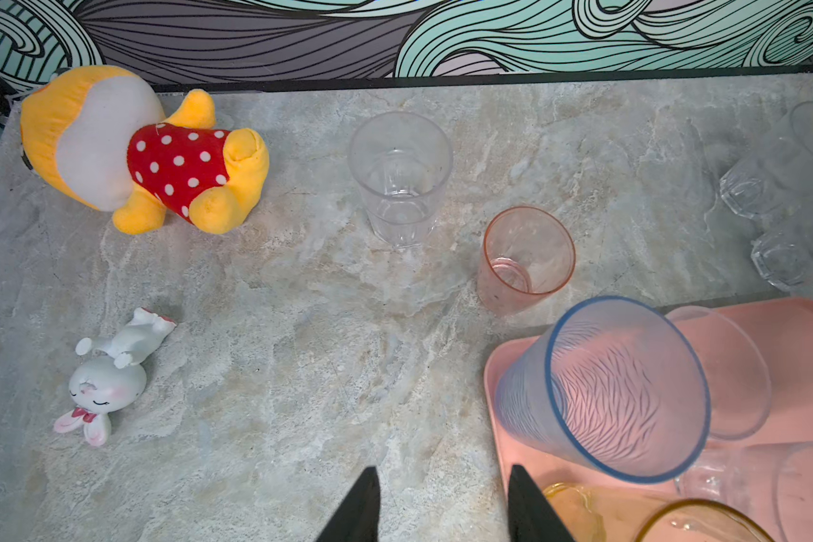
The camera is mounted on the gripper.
does the tool need to go right to center on the small white bunny figurine at (107, 381)
Yes or no? No
What depth does the camera see the small white bunny figurine at (107, 381) at? Reply in plain English. Looks like 9 in.
